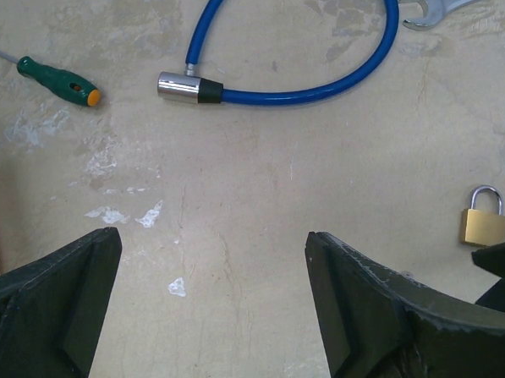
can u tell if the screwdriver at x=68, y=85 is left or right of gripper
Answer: left
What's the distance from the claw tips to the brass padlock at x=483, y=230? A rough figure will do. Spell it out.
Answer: thirty centimetres
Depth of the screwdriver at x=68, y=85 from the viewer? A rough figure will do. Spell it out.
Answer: thirty-four centimetres
